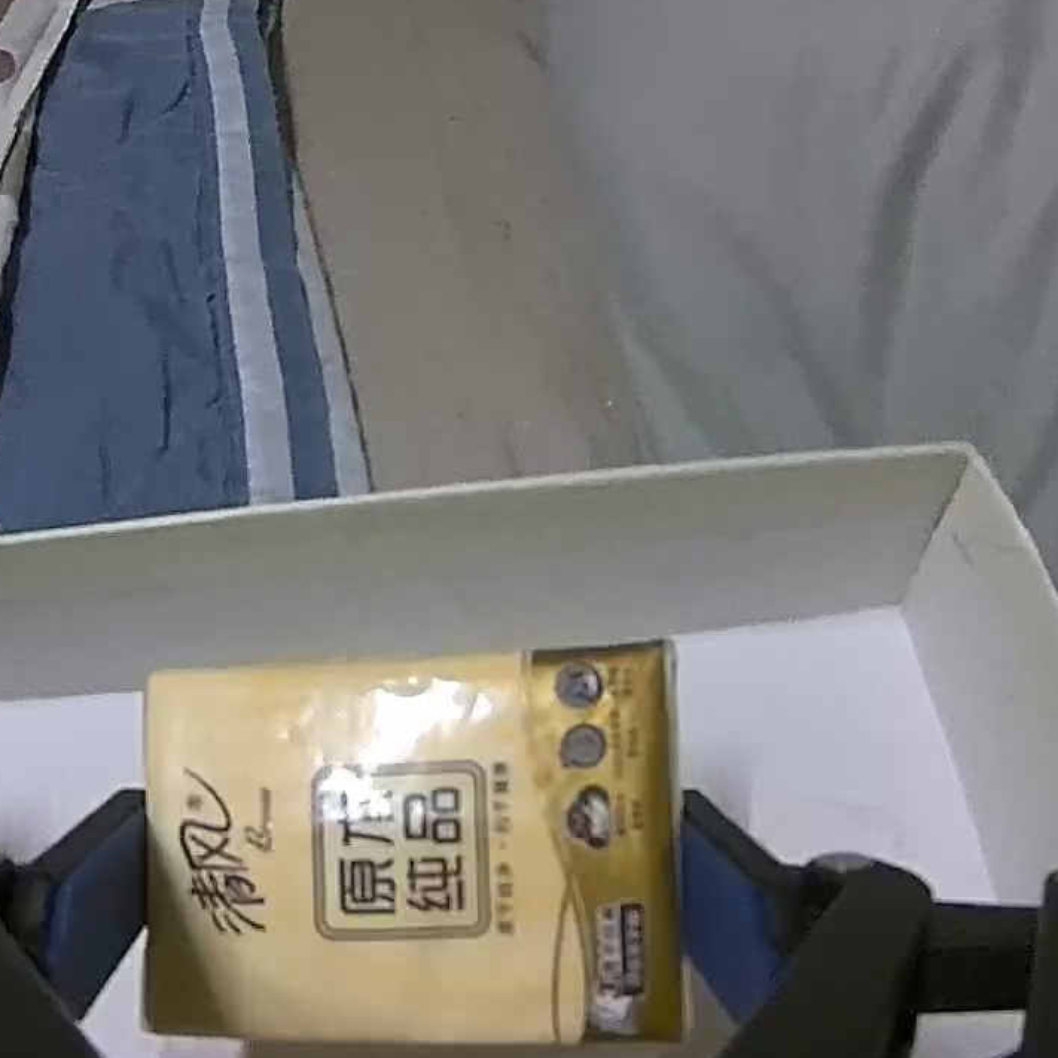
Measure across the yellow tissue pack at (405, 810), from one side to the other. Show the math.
Physical span ≈ 4.6 cm
Edge pixels: (400, 661), (415, 1040)
Span in the image = √((415 - 400)² + (1040 - 661)²) = 379 px
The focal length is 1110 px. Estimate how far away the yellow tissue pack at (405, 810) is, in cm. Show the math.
Distance = focal length × physical span / span in the image = 1110 × 4.6 / 379 = 13.5 cm
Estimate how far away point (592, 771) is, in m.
0.12
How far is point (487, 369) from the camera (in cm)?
30.6
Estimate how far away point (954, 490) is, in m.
0.20
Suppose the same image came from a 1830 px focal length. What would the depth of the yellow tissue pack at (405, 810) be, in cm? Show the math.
Distance = focal length × physical span / span in the image = 1830 × 4.6 / 379 = 22.2 cm
